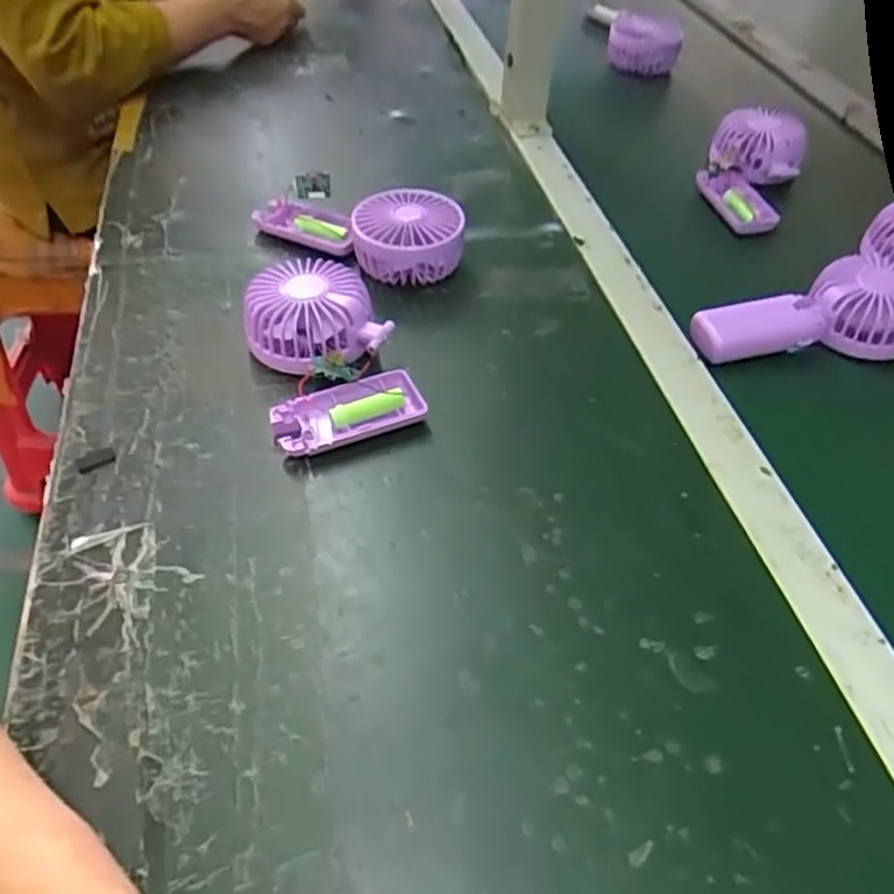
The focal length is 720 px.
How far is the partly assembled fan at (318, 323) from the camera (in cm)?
49.6
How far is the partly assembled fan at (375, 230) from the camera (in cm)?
58.5
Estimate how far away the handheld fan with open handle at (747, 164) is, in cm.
70.0
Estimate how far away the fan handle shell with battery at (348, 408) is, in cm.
46.0
